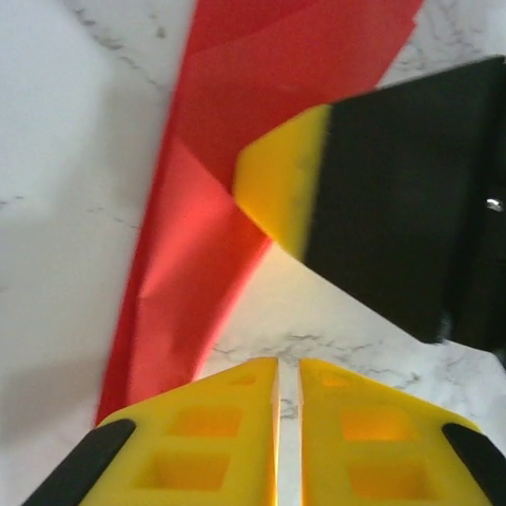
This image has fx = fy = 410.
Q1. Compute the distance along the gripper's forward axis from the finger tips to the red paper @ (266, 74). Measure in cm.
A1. about 7.1cm

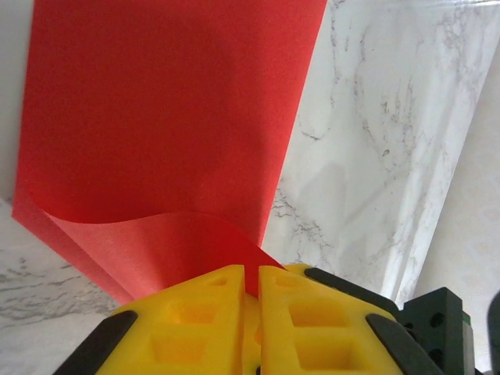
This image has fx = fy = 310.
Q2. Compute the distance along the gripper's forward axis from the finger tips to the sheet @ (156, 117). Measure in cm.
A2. about 1.7cm

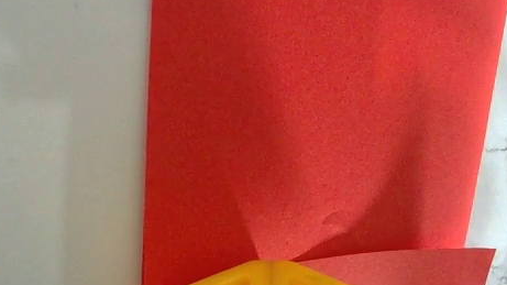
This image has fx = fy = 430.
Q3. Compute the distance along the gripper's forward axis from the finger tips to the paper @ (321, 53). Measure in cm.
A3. about 1.9cm

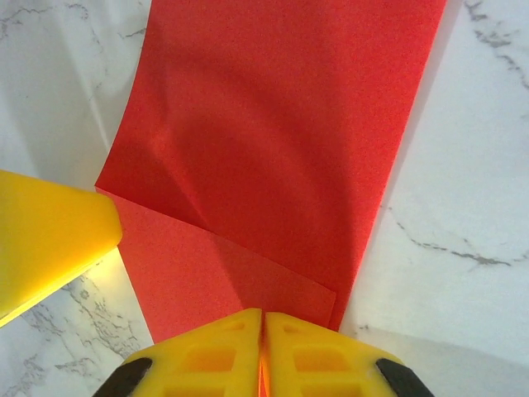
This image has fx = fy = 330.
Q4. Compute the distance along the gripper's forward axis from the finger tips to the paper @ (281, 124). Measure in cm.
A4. about 2.3cm

